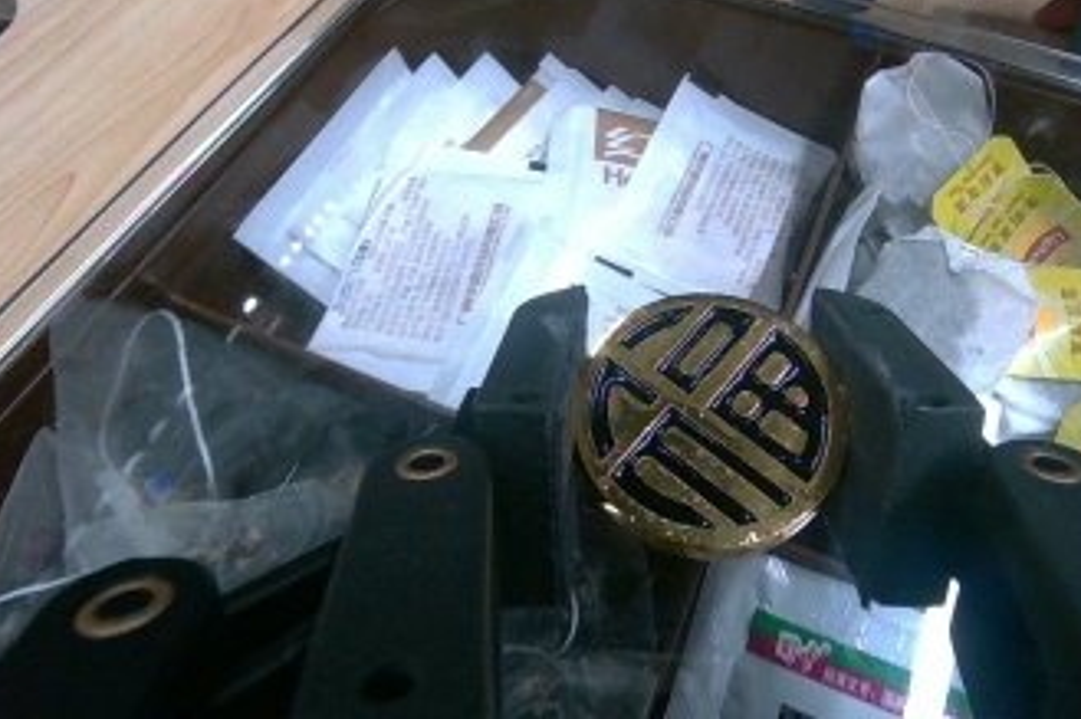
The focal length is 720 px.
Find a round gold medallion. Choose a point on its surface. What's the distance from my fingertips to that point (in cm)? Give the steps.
Where the fingertips would meet: at (691, 373), depth: about 11.4 cm
Round gold medallion: at (711, 421), depth: about 9.3 cm
Forward = object depth - fingertip depth = 9.3 - 11.4 = -2.1 cm
Right of the fingertips: about 0.1 cm
Down from the fingertips: about 0.5 cm
Straight-line distance = sqrt(forward^2 + right^2 + down^2) = sqrt((-2.1)^2 + 0.1^2 + 0.5^2) = 2.2 cm
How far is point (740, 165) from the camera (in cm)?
19.5
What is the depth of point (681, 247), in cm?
17.9
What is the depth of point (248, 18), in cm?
27.3
